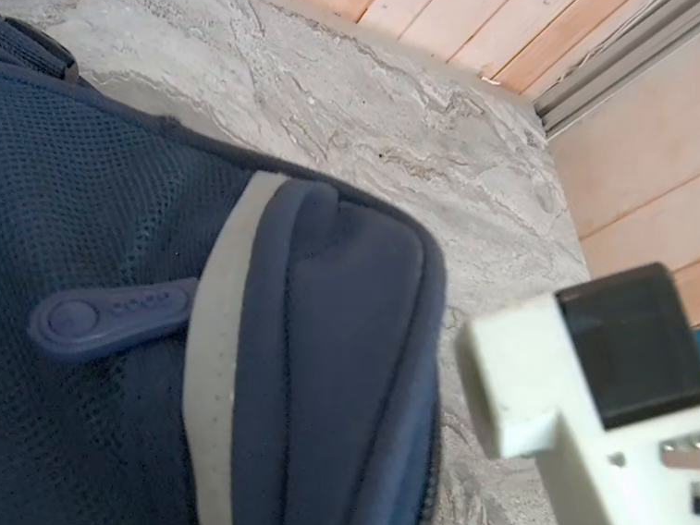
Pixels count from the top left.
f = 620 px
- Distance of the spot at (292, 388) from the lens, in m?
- Roughly 0.103 metres.
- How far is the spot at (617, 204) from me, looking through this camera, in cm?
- Somewhere near 70.6 centimetres.
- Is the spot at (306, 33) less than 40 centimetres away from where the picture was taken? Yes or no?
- no
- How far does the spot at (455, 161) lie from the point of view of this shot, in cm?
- Roughly 54.6 centimetres from the viewpoint.
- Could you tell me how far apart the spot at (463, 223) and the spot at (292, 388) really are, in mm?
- Straight line: 428 millimetres.
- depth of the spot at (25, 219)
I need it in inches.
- The depth is 5.4 inches.
